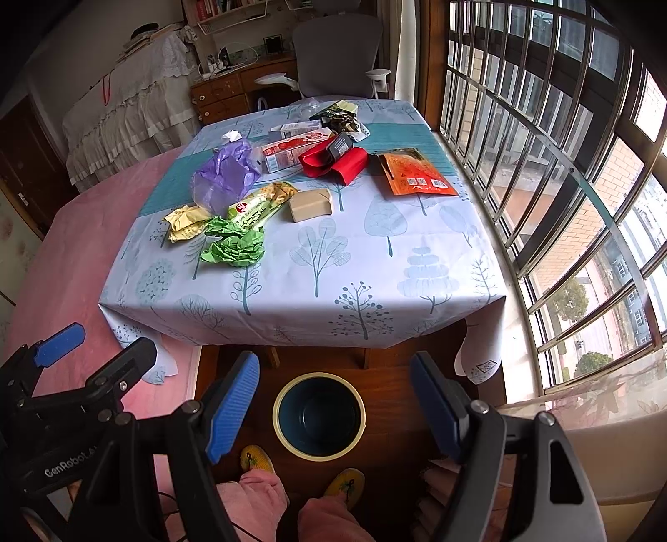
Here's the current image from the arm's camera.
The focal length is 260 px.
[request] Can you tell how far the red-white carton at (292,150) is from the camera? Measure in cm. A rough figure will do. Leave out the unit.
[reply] 40
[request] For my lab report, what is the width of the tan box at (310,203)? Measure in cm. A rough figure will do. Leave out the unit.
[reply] 6
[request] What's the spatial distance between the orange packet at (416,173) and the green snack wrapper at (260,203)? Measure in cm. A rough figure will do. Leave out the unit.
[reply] 24
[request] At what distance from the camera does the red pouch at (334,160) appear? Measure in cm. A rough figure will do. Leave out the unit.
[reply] 37
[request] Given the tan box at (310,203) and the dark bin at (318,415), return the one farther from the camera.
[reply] dark bin
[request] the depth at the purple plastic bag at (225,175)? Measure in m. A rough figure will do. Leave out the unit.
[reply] 0.33
